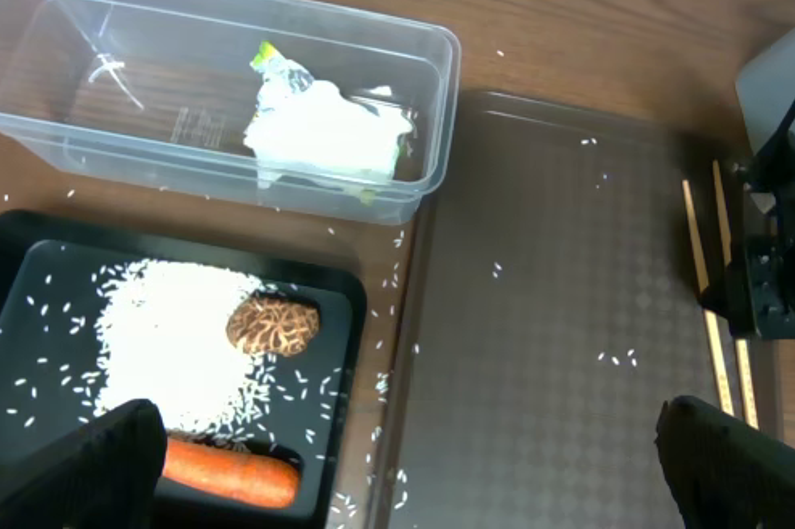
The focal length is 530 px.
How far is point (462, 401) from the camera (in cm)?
38.4
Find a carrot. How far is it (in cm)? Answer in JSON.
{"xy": [255, 479], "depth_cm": 33.1}
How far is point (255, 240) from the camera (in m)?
0.408
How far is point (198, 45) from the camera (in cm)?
41.7
